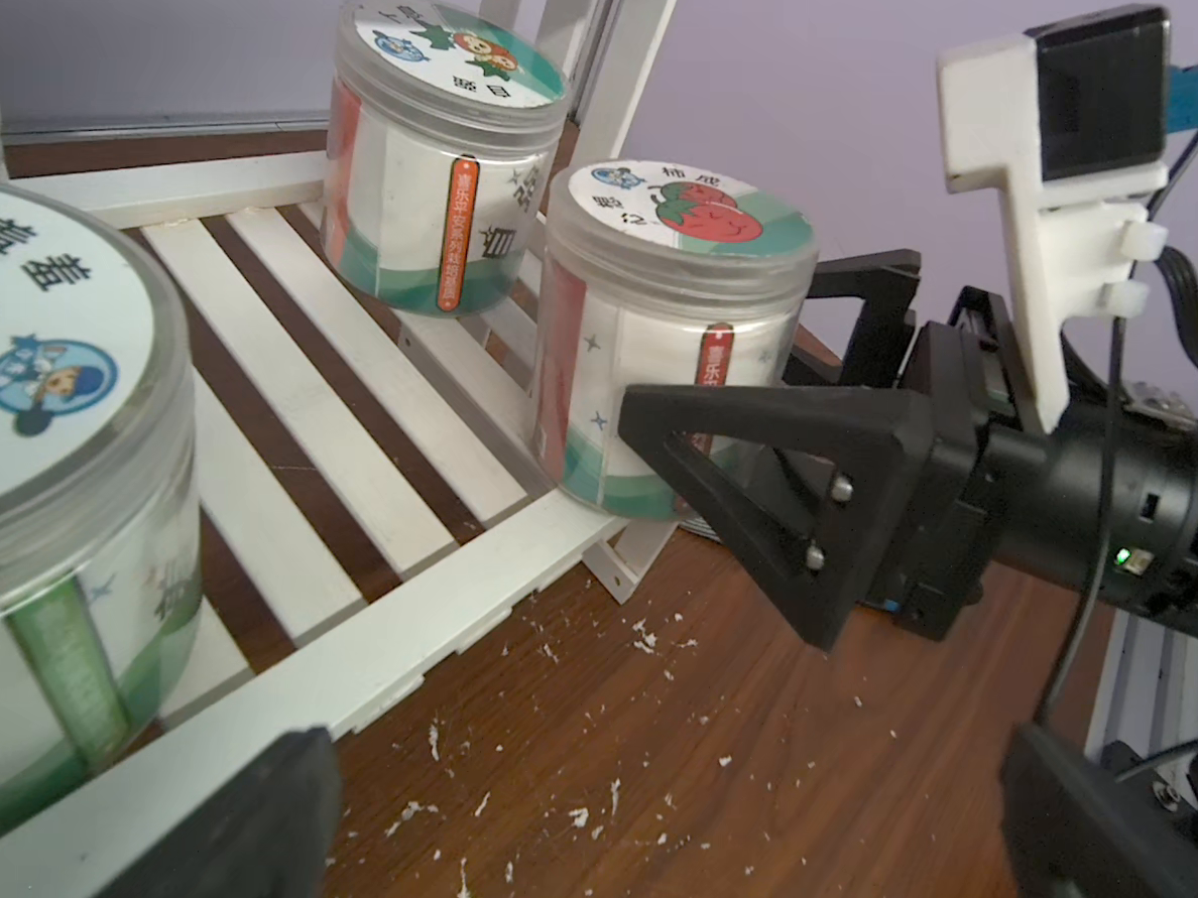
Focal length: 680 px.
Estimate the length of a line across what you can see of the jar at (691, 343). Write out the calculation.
Physical size ~ 7.6 cm
Endpoints: (538, 329), (789, 352)
Size in pixels = sqrt((789 - 538)**2 + (352 - 329)**2) = 252 px
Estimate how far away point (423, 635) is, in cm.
17.7
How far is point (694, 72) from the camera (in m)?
0.720
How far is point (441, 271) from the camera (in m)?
0.263
